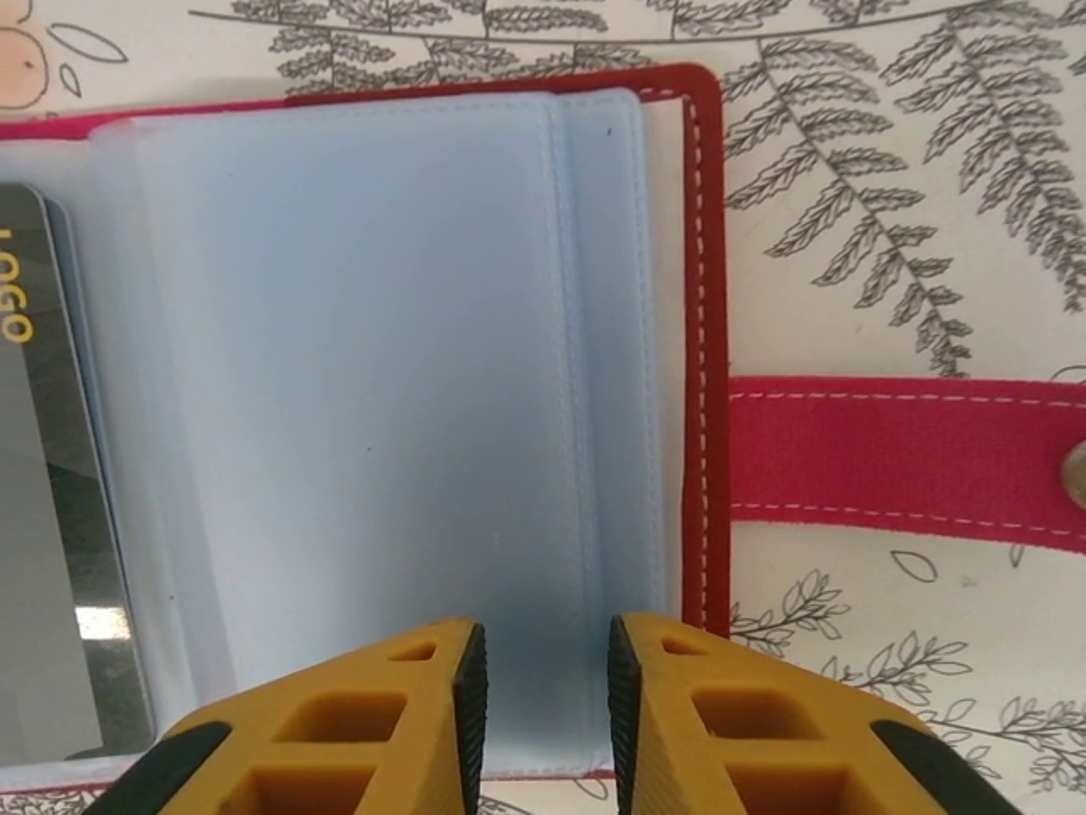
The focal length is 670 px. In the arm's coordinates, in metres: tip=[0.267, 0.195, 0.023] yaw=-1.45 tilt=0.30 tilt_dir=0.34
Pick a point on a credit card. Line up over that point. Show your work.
Credit card: pixel (73, 696)
Where the gripper would land: (552, 621)
Gap right in the picture ≈ -0.073 m
Gap up in the picture ≈ -0.011 m
Picture right, in the arm's axes = (cos(yaw), sin(yaw)) = (cos(-1.45), sin(-1.45)) = (0.121, -0.993)
Picture up, in the arm's axes = (-sin(yaw), cos(yaw)) = (0.993, 0.121)
Move = gap right × picture right + gap up × picture up = -0.073 × (0.121, -0.993) + (-0.011) × (0.993, 0.121) = (-0.020, 0.071) m
Target = tip + move = (0.267, 0.195) + (-0.020, 0.071) = (0.247, 0.266) m
Distance to move = √((-0.020)² + 0.071²) = 0.074 m
Lined up to begin with (within 0.02 m)? 0.074 ≥ 0.02, so no
